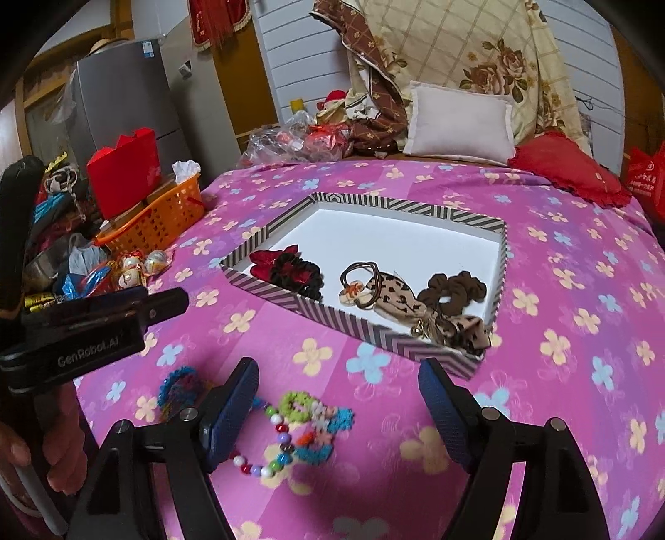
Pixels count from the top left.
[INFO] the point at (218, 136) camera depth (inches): 50
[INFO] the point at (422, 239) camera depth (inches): 13
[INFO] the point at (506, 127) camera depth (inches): 24
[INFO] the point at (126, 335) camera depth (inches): 3
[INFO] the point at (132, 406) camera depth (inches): 8
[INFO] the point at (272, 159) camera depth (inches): 33
